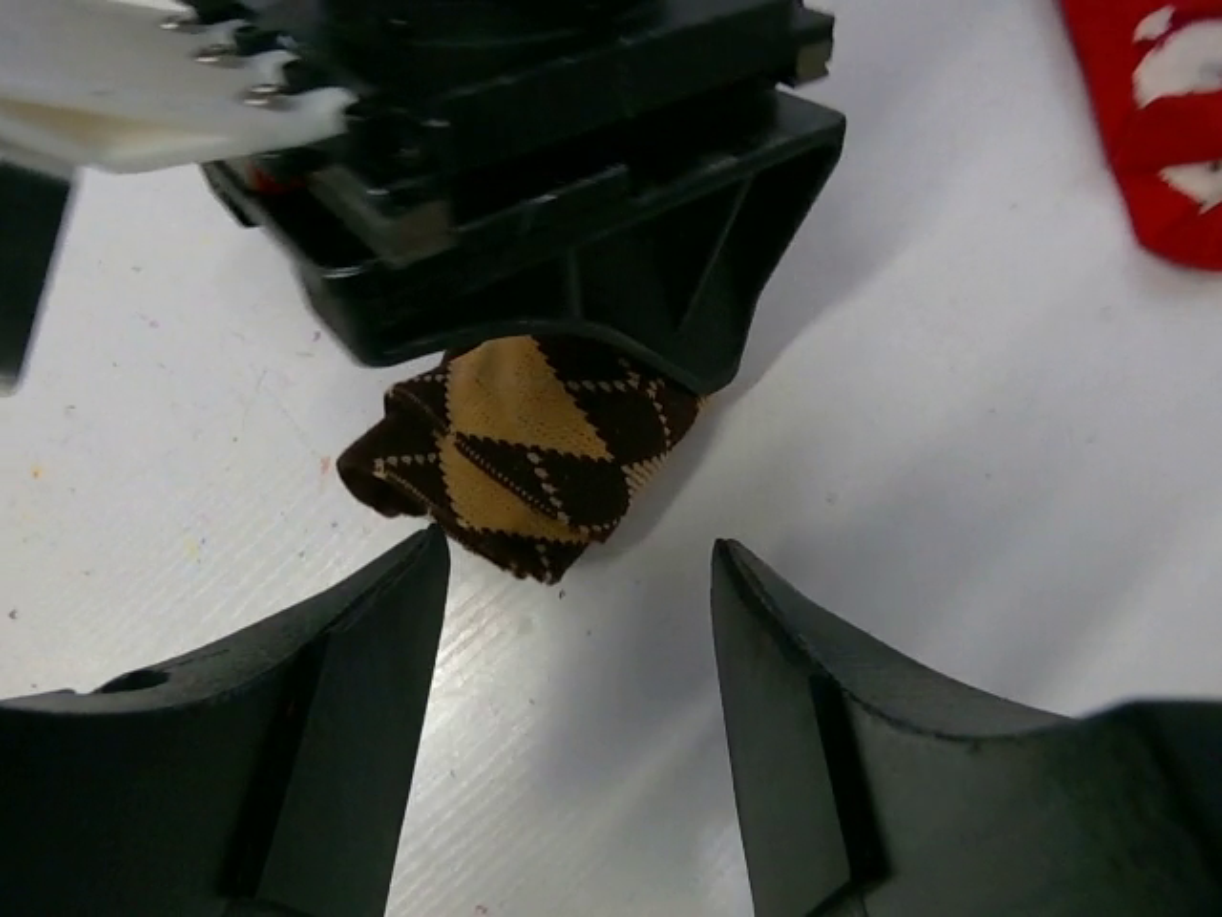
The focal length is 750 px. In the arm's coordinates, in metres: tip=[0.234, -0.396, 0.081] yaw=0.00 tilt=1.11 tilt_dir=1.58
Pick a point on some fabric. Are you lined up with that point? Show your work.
Fabric: at (1148, 52)
Going straight down, the gripper lands at: (596, 577)
Gap right in the picture ≈ 0.163 m
Gap up in the picture ≈ 0.154 m
Picture right, in the arm's axes = (cos(yaw), sin(yaw)) = (cos(0.00), sin(0.00)) = (1.000, 0.000)
Picture up, in the arm's axes = (-sin(yaw), cos(yaw)) = (0.000, 1.000)
Move = gap right · picture right + gap up · picture up = 0.163 · (1.000, 0.000) + 0.154 · (0.000, 1.000) = (0.163, 0.154) m
New position = tip + move = (0.234, -0.396) + (0.163, 0.154) = (0.397, -0.242) m
Distance to move = √(0.163² + 0.154²) = 0.224 m
Lined up (within 0.02 m)? 0.224 ≥ 0.02, so no
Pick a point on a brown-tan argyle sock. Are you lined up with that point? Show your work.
Brown-tan argyle sock: at (527, 440)
Going straight down, the gripper lands at: (596, 577)
Gap right in the picture ≈ -0.013 m
Gap up in the picture ≈ 0.028 m
Picture right, in the arm's axes = (cos(yaw), sin(yaw)) = (cos(0.00), sin(0.00)) = (1.000, 0.000)
Picture up, in the arm's axes = (-sin(yaw), cos(yaw)) = (0.000, 1.000)
Move = gap right · picture right + gap up · picture up = -0.013 · (1.000, 0.000) + 0.028 · (0.000, 1.000) = (-0.013, 0.028) m
New position = tip + move = (0.234, -0.396) + (-0.013, 0.028) = (0.221, -0.368) m
Distance to move = √((-0.013)² + 0.028²) = 0.031 m
Lined up (within 0.02 m)? 0.031 ≥ 0.02, so no
